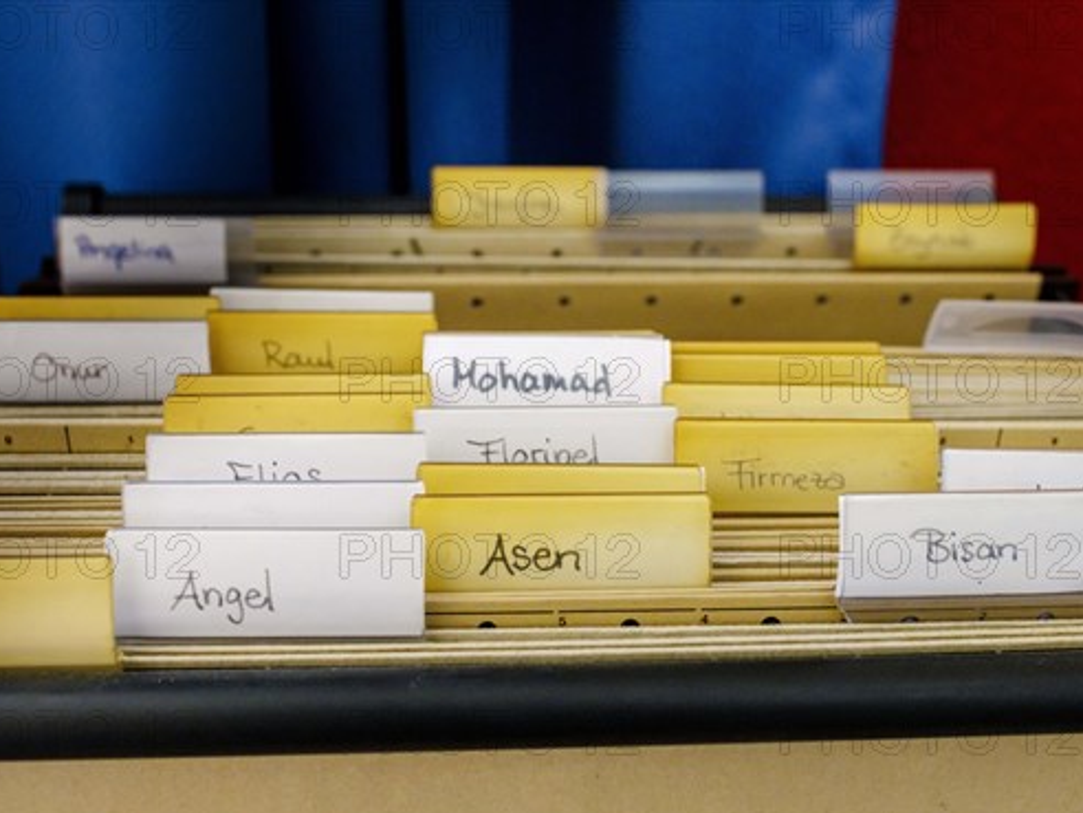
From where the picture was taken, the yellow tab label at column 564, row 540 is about 39.9cm away.
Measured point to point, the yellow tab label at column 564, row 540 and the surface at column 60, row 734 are 10.8cm apart.
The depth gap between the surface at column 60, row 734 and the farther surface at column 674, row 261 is 17.1cm.
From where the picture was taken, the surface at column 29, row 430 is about 44.8cm away.
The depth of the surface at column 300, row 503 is 39.6cm.
